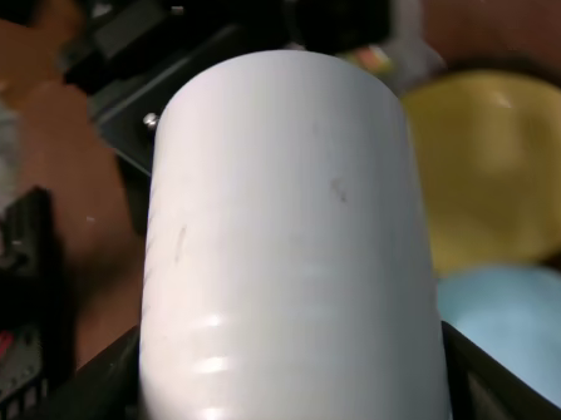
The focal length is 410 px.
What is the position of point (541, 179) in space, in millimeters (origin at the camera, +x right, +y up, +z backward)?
(184, 21, -284)

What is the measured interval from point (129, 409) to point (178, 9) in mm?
128

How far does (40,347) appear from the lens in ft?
1.290

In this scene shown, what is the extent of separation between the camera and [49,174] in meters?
0.607

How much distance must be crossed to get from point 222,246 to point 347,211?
23 millimetres

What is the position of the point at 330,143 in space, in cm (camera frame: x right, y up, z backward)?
(1.0, 1.3, -7.9)

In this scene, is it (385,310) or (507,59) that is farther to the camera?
(507,59)

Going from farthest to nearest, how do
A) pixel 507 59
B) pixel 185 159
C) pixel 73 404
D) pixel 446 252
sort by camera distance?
pixel 507 59
pixel 446 252
pixel 185 159
pixel 73 404

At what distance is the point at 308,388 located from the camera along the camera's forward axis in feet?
0.205

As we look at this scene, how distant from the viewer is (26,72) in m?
0.880

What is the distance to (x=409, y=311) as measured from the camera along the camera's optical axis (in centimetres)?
7.4

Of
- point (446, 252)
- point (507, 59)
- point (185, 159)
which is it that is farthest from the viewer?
point (507, 59)

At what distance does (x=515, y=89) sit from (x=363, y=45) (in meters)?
0.207

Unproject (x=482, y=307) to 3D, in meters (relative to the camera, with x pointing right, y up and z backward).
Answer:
(0.118, -0.057, -0.235)

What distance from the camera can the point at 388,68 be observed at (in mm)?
417

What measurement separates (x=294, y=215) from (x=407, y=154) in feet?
0.114

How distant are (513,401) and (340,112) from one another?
59mm

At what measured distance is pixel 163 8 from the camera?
142mm

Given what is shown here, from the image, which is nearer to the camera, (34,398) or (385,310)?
(385,310)

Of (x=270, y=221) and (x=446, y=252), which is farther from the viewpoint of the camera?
(x=446, y=252)

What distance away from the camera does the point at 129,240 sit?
45.1 centimetres

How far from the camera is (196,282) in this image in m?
0.072

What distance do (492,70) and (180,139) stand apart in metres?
0.363
